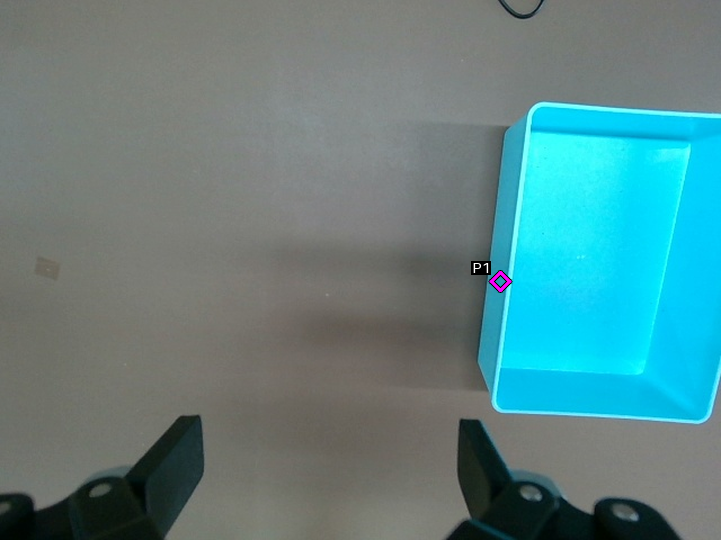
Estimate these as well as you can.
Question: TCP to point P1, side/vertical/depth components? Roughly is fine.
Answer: 0.16 m right; 0.01 m up; 0.31 m forward

